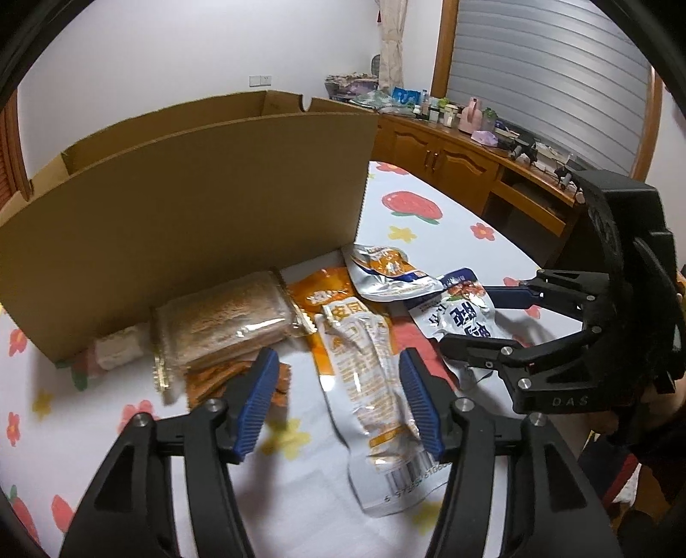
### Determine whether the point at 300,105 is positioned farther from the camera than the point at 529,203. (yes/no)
no

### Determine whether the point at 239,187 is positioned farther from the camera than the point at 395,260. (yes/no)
no

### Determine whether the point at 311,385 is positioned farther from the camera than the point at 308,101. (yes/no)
no

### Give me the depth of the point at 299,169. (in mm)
155

